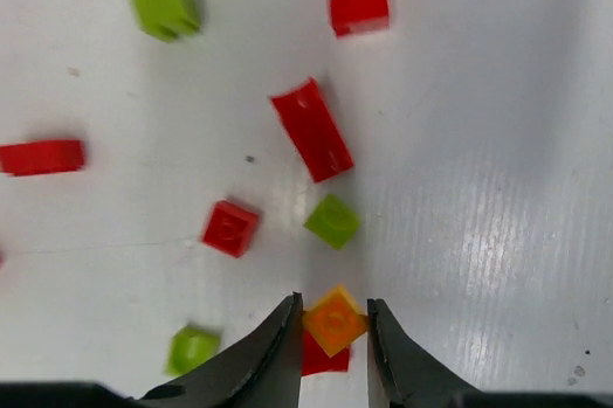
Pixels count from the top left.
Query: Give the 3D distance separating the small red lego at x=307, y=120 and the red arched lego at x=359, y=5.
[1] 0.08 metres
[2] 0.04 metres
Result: 2
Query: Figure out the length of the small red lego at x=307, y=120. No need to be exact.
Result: 0.03 metres
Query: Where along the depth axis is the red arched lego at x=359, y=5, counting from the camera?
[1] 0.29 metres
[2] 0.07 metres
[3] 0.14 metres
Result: 3
